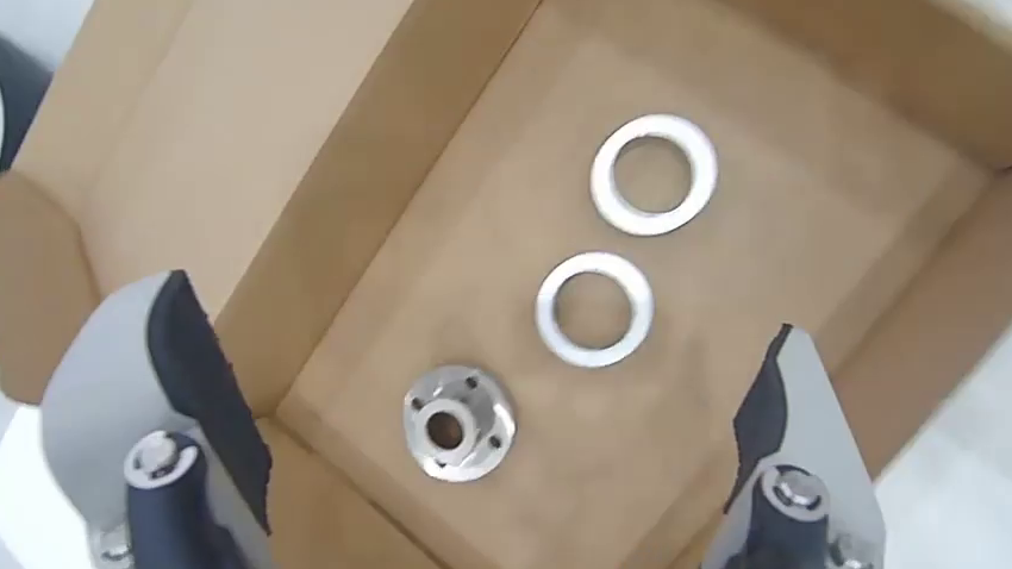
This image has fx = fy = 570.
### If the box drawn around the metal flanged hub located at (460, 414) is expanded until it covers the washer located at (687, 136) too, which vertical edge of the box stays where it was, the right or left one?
Left

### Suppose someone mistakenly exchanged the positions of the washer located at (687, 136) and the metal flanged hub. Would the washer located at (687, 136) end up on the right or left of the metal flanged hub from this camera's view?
Left

